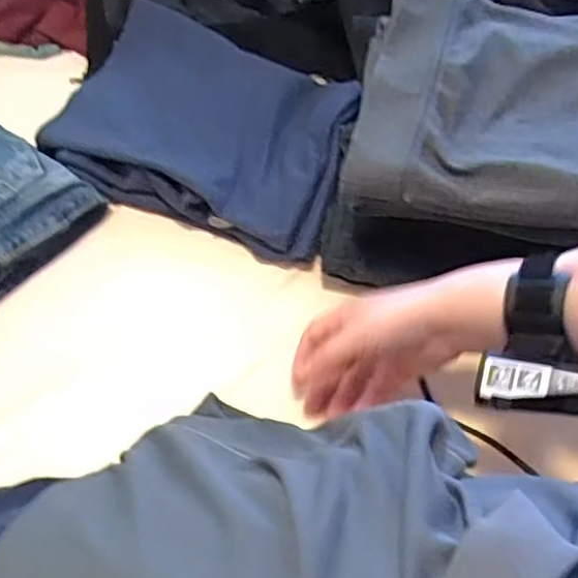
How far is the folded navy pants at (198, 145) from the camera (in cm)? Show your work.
Opposite edges: (40, 130), (320, 243)
Physical span ~ 31.5 cm
Apparent span = sqrt((320 - 40)**2 + (243 - 130)**2) = 302 px
Focal length ~ 690 px
Distance = focal length * physical span / apparent span = 690 * 31.5 / 302 = 72.0 cm
